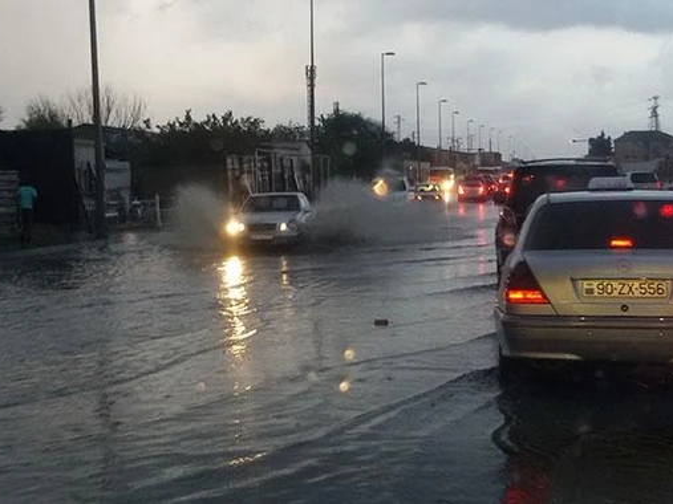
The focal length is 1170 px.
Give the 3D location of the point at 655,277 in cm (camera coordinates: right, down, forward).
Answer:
(222, 18, 820)

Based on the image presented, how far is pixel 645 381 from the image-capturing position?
933 cm

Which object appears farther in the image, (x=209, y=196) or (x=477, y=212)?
(x=477, y=212)

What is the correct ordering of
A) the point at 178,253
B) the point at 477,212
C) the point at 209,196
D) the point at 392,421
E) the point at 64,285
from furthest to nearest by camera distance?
1. the point at 477,212
2. the point at 209,196
3. the point at 178,253
4. the point at 64,285
5. the point at 392,421

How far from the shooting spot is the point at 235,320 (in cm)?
1353

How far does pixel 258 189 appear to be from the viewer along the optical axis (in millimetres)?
43045

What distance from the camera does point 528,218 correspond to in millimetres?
9227

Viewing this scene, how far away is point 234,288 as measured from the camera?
1750 centimetres

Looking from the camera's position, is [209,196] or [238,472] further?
[209,196]

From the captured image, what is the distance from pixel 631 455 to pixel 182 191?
29.9 meters

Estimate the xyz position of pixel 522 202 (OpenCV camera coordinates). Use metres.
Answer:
(2.60, -0.70, 16.43)

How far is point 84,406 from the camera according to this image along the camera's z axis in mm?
8629

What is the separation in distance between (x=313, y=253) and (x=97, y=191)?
9.33 m

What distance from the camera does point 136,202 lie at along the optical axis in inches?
1681

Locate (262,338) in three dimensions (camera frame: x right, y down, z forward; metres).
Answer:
(-0.76, 0.89, 11.96)

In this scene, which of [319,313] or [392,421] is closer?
[392,421]

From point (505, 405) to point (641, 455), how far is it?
1598 millimetres

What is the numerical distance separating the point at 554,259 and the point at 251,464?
9.62 feet

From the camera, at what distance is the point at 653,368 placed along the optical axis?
27.8 ft

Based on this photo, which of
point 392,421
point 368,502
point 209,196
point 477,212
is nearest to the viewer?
point 368,502

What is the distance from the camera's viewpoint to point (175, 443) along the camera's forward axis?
24.2ft

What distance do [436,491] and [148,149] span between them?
49.7 metres

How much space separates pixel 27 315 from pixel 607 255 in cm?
854
